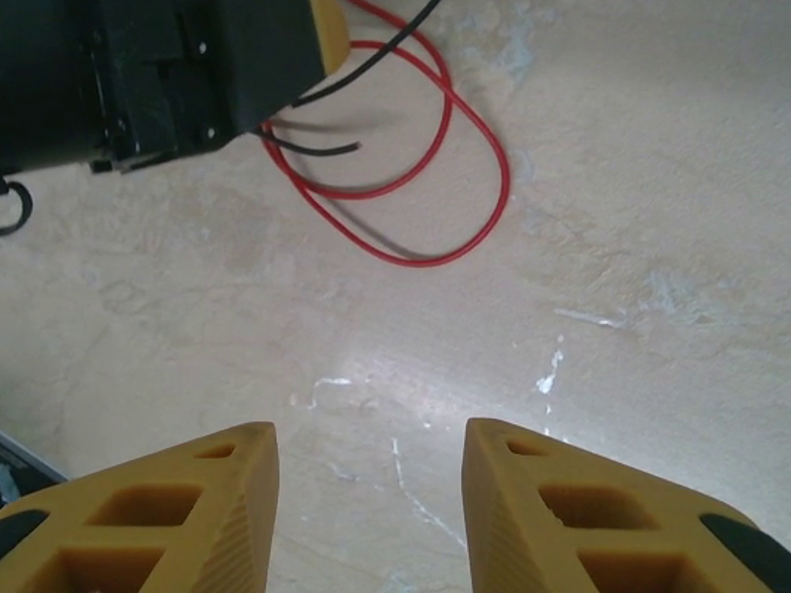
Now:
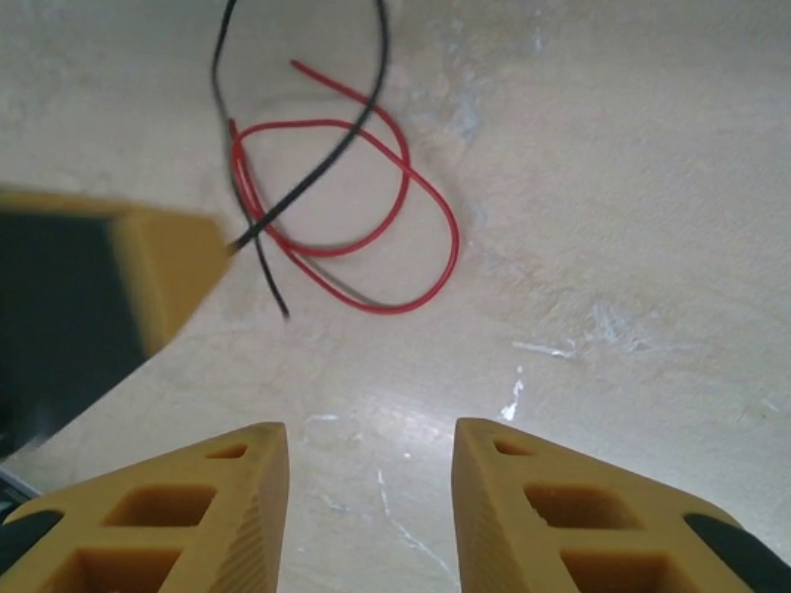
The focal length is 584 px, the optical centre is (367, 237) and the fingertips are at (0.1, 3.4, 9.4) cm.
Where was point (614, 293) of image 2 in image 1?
[676, 259]
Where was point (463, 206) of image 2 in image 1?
[508, 154]
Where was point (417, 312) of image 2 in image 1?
[449, 268]
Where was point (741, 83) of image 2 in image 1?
out of view
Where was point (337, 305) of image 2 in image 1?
[358, 257]
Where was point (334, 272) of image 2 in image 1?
[359, 216]
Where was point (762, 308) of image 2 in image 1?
out of view
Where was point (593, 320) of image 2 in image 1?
[650, 287]
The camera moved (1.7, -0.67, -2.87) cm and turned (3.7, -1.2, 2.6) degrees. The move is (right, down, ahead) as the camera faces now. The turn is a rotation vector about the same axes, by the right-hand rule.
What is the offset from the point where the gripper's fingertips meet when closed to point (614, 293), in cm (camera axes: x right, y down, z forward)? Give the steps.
Same point in image 1: (676, 259)
Lens distortion: small
Corrected for the turn = (676, 259) rotated by (-3.7, 1.2, -2.6) degrees = (695, 283)
Parallax in x = 695 - 614 = 81 px
Pixels from centre = 695 - 367 = 328 px
Depth = (focal length × move right - pixels from centre × move ahead) / parallax = (584 × 1.7 - 328 × (-2.87)) / 81 = (992.8 - (-941.36)) / 81 = 1934.16 / 81 = 23.9 cm
Right of the camera = (x - centre x) × depth / focal length = (614 - 367) × 23.9 / 584 = 10.1 cm
Down from the camera = (y - centre y) × depth / focal length = (293 - 237) × 23.9 / 584 = 2.3 cm
Offset = (right, down, depth) - fingertips = (10.1, 2.3, 23.9) - (0.1, 3.4, 9.4) = (10.0, -1.1, 14.5) cm
Would closing now pinch that exact spot? no
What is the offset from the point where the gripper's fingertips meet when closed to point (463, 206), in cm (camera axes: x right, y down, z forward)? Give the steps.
Same point in image 1: (508, 154)
Lens distortion: small
Corrected for the turn = (508, 154) rotated by (-3.7, 1.2, -2.6) degrees = (517, 185)
Parallax in x = 517 - 463 = 54 px
Pixels from centre = 517 - 367 = 150 px
Depth = (focal length × move right - pixels from centre × move ahead) / parallax = (584 × 1.7 - 150 × (-2.87)) / 54 = (992.8 - (-430.5)) / 54 = 1423.3 / 54 = 26.4 cm
Right of the camera = (x - centre x) × depth / focal length = (463 - 367) × 26.4 / 584 = 4.3 cm
Down from the camera = (y - centre y) × depth / focal length = (206 - 237) × 26.4 / 584 = -1.4 cm
Offset = (right, down, depth) - fingertips = (4.3, -1.4, 26.4) - (0.1, 3.4, 9.4) = (4.2, -4.8, 17.0) cm
Would closing now pinch that exact spot? no
